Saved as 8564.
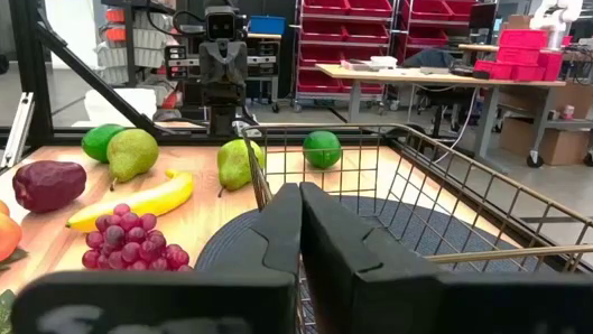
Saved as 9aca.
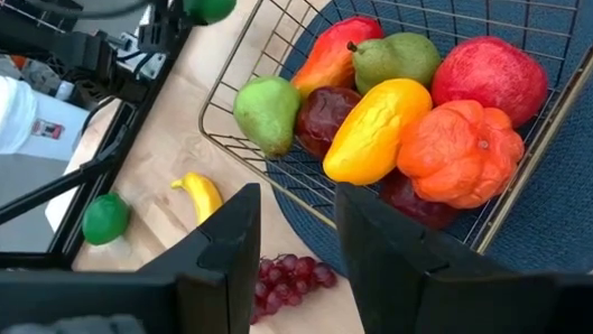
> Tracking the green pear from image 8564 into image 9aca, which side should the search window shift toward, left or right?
Right
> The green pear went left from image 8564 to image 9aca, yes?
No
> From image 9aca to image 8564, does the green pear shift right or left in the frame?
Left
